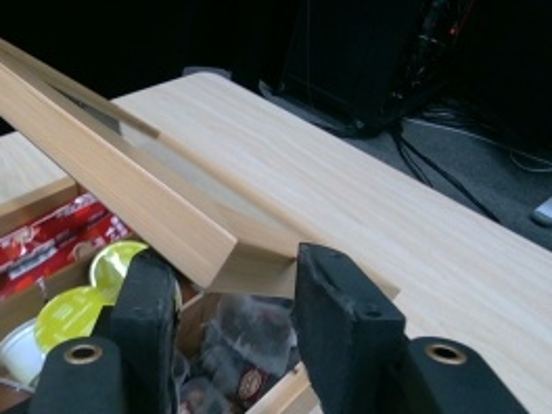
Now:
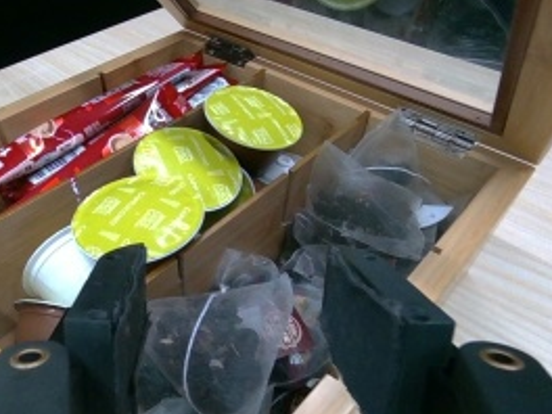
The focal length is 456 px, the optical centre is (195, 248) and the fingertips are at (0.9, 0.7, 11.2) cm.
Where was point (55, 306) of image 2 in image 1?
[15, 385]
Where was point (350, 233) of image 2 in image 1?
[240, 348]
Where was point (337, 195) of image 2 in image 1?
[237, 315]
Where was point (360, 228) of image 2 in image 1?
[249, 345]
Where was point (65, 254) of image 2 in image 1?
[29, 340]
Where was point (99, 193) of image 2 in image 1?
[59, 298]
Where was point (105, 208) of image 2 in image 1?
[61, 313]
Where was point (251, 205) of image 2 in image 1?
[187, 308]
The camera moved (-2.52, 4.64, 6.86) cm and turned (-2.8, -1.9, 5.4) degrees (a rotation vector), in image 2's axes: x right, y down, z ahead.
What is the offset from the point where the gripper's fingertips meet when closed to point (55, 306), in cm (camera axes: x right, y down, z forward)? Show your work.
Same point in image 1: (15, 385)
Lens distortion: small
Without the rotation = (15, 385) rotated by (2.8, 1.9, -5.4) degrees = (47, 375)
Shift in y = 375 - 306 = 69 px
Pixels from centre = 375 - 248 = 127 px
Depth = (focal length × move down - pixels from centre × move ahead) / shift = (456 × 4.64 - 127 × 6.86) / 69 = (2115.84 - 871.22) / 69 = 1244.62 / 69 = 18.0 cm
Right of the camera = (x - centre x) × depth / focal length = (55 - 195) × 18.0 / 456 = -5.5 cm
Down from the camera = (y - centre y) × depth / focal length = (306 - 248) × 18.0 / 456 = 2.3 cm
Offset = (right, down, depth) - fingertips = (-5.5, 2.3, 18.0) - (0.9, 0.7, 11.2) = (-6.4, 1.6, 6.8) cm
Between the fingers? no
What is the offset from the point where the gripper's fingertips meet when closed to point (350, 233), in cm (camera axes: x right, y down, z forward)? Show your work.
Same point in image 1: (240, 348)
Lens distortion: small
Without the rotation = (240, 348) rotated by (2.8, 1.9, -5.4) degrees = (263, 320)
Shift in x = 263 - 350 = -87 px
Pixels from centre = 263 - 195 = 68 px
Depth = (focal length × move right - pixels from centre × move ahead) / shift = (456 × (-2.52) - 68 × 6.86) / (-87) = (-1149.12 - 466.48) / (-87) = -1615.6 / (-87) = 18.6 cm
Right of the camera = (x - centre x) × depth / focal length = (350 - 195) × 18.6 / 456 = 6.3 cm
Down from the camera = (y - centre y) × depth / focal length = (233 - 248) × 18.6 / 456 = -0.6 cm
Offset = (right, down, depth) - fingertips = (6.3, -0.6, 18.6) - (0.9, 0.7, 11.2) = (5.4, -1.3, 7.4) cm
Between the fingers? no
